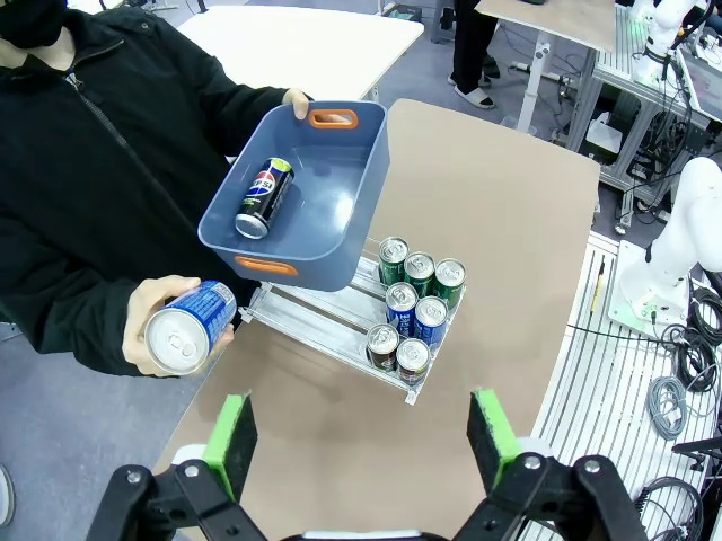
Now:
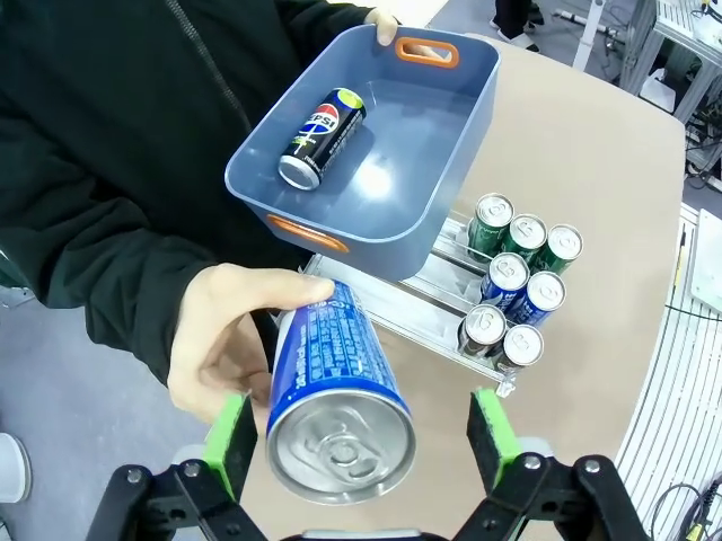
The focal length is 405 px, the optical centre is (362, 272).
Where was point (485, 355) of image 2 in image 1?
[393, 368]
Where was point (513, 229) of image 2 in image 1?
[407, 264]
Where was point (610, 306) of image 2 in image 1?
[511, 327]
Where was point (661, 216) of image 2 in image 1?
[567, 248]
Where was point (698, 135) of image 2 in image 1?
[645, 173]
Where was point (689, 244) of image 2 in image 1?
[608, 272]
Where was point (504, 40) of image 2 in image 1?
[459, 95]
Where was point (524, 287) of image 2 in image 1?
[413, 309]
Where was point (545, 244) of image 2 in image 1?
[433, 274]
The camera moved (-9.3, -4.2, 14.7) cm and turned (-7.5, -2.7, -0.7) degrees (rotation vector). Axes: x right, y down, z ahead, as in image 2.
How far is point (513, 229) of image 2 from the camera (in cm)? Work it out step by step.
Match in image 1: (407, 264)
Lens distortion: too large to triangulate
Depth by eye ≈ 50.7 cm
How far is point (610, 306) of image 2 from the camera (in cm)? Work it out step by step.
Match in image 1: (511, 327)
Lens distortion: too large to triangulate
Depth by eye ≈ 59.1 cm
